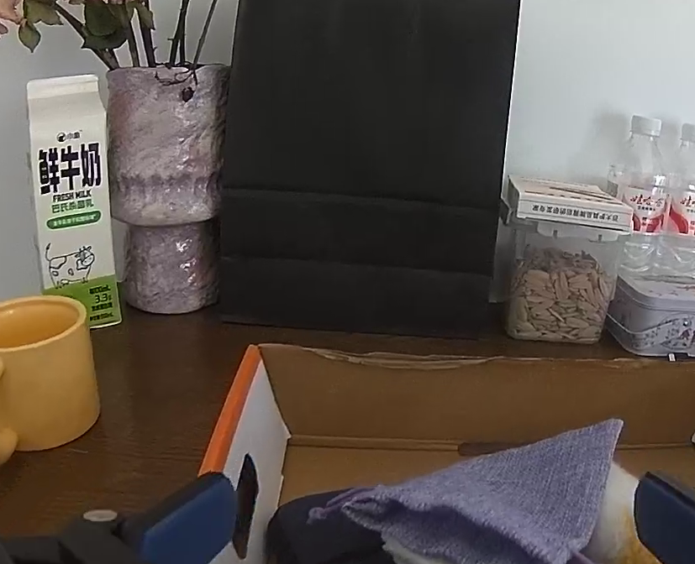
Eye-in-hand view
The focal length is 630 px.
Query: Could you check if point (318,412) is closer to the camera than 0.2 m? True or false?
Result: false
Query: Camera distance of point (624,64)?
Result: 0.603 m
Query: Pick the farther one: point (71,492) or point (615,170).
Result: point (615,170)
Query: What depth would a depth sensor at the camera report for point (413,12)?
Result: 0.515 m
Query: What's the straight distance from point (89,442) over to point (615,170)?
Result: 0.561 m
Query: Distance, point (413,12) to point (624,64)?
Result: 0.256 m
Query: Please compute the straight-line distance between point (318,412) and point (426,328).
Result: 0.217 m
